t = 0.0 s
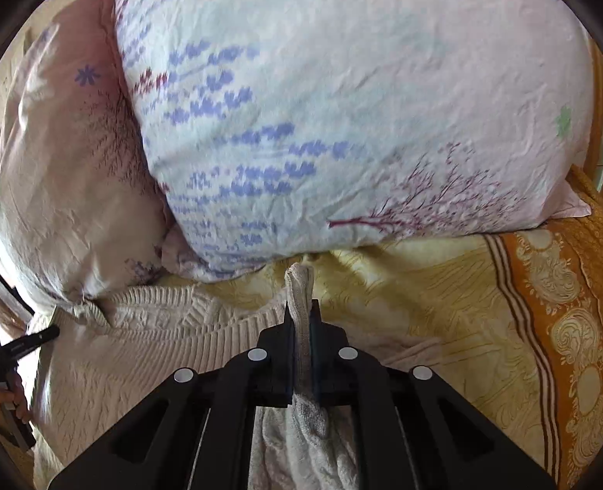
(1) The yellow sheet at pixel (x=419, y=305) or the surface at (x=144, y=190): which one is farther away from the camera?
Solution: The surface at (x=144, y=190)
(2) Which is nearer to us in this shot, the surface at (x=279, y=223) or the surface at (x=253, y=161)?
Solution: The surface at (x=253, y=161)
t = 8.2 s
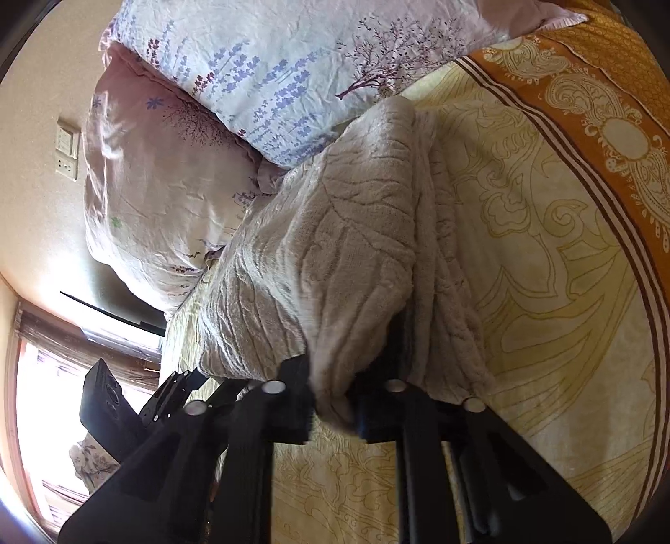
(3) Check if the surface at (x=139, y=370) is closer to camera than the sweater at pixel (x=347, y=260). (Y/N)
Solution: N
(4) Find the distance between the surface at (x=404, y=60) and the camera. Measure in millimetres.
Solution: Approximately 167 millimetres
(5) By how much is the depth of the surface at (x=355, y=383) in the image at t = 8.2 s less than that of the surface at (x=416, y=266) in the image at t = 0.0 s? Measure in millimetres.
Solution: 74 millimetres
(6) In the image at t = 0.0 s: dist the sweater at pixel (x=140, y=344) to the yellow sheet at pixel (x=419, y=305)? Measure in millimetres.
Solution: Approximately 237 millimetres
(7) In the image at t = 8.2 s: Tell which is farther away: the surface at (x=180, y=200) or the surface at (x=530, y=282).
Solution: The surface at (x=180, y=200)
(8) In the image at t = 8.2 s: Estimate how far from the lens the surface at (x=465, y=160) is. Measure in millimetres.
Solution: Approximately 148 millimetres
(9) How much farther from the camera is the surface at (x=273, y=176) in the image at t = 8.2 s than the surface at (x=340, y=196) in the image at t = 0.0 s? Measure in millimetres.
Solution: 216 millimetres
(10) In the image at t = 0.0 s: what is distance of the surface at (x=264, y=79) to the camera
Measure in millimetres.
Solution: Approximately 90 millimetres
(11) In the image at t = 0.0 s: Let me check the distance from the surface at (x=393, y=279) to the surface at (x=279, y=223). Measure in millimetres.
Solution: Approximately 88 millimetres
